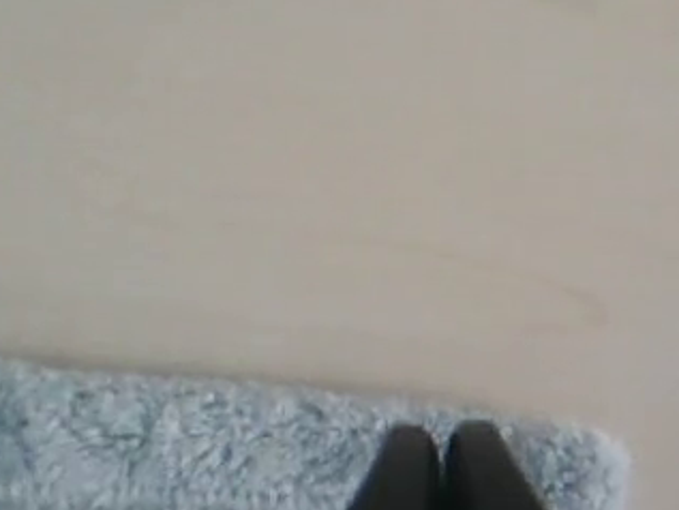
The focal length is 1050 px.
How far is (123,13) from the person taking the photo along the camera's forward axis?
0.593 ft

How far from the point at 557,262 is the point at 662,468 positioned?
0.037 metres

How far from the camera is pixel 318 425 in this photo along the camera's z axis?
0.556 feet

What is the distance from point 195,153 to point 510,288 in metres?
0.056

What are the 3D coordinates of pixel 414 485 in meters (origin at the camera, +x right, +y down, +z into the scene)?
(0.007, 0.022, 0.100)

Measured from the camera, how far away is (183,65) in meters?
0.179

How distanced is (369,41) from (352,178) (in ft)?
0.079

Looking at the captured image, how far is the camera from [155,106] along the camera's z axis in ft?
0.585

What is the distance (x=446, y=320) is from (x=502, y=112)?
0.037 meters

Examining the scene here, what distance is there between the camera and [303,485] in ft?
0.552

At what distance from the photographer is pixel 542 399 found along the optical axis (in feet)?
0.556

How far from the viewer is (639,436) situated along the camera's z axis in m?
0.169

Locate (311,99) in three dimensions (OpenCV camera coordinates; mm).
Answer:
(-5, -26, 178)

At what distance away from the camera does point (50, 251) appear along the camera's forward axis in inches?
6.90

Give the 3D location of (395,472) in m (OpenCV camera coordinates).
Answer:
(0.005, 0.021, 0.103)

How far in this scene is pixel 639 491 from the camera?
0.168m

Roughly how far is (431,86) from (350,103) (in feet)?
0.046

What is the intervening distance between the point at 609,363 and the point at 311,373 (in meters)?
0.049
